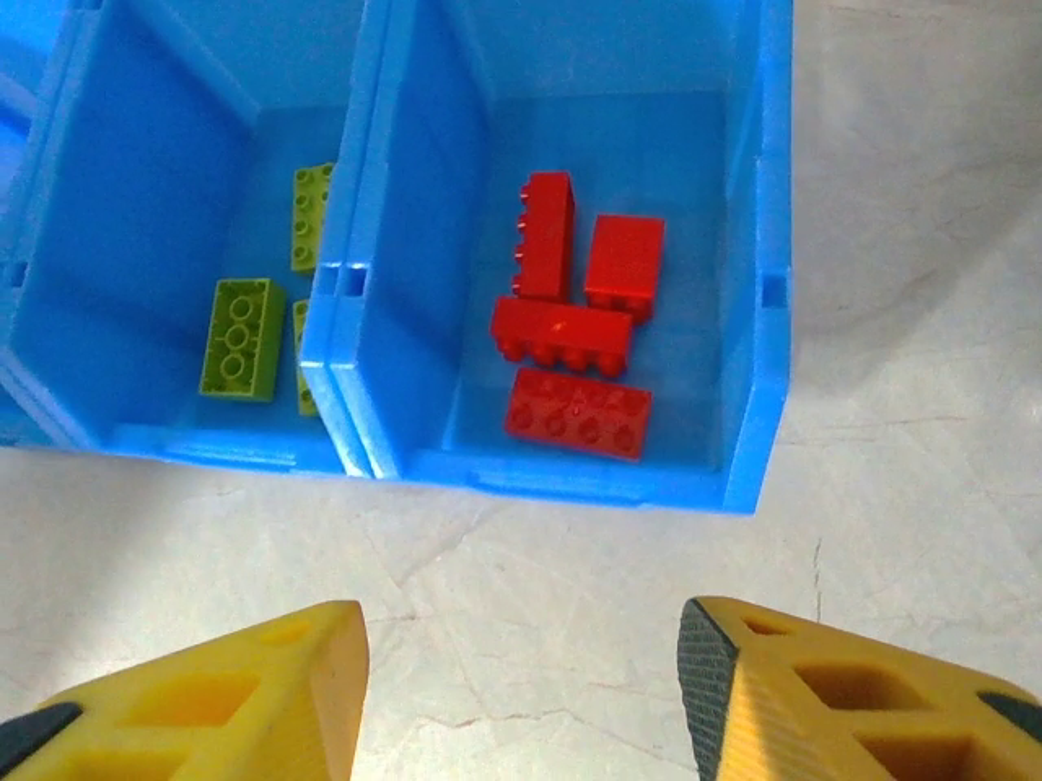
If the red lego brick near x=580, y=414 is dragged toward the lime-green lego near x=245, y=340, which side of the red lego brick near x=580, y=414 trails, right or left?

right

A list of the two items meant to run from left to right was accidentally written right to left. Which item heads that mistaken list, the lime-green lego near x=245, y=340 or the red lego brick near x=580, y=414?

the red lego brick

